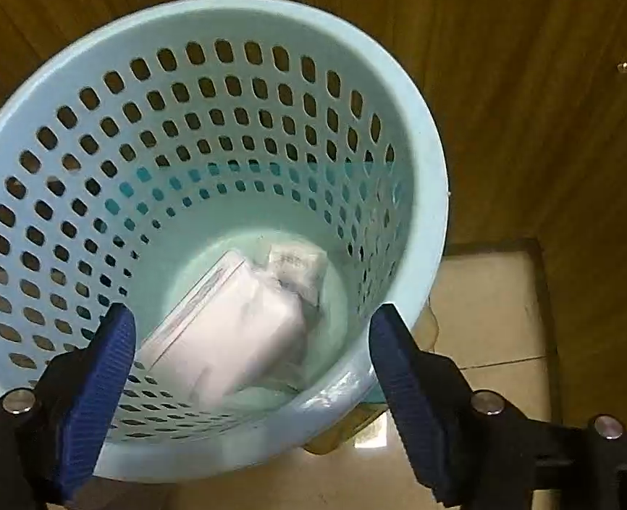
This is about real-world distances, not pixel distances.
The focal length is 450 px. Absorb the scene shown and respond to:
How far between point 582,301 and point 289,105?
0.58 meters

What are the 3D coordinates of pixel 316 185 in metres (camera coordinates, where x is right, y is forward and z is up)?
(0.003, 0.359, 0.056)

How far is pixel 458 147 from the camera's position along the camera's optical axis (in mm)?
500

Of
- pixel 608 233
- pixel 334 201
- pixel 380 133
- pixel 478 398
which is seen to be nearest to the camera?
pixel 478 398

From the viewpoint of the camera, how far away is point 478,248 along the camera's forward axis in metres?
0.83

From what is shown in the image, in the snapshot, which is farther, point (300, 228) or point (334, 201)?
point (300, 228)

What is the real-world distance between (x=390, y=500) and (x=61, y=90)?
78.2 centimetres

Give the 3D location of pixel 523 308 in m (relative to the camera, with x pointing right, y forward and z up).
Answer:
(0.402, 0.785, -0.108)

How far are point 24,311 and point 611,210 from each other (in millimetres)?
644

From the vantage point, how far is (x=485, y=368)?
2.479 ft

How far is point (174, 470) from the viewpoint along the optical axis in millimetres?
143

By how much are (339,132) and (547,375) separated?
69.6 cm

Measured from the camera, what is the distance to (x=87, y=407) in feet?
0.26

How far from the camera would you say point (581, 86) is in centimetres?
39.5

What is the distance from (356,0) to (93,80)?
212 millimetres

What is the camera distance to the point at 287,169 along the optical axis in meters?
0.36

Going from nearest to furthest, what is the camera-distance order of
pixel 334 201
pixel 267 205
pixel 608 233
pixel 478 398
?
pixel 478 398
pixel 334 201
pixel 267 205
pixel 608 233

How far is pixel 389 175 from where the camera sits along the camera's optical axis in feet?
0.74

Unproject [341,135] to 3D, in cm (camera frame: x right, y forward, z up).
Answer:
(1.9, 27.7, 7.5)

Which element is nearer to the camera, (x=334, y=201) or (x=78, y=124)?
(x=78, y=124)

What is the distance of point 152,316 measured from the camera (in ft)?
1.29

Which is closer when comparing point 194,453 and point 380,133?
point 194,453

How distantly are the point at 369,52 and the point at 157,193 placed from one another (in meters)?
0.23
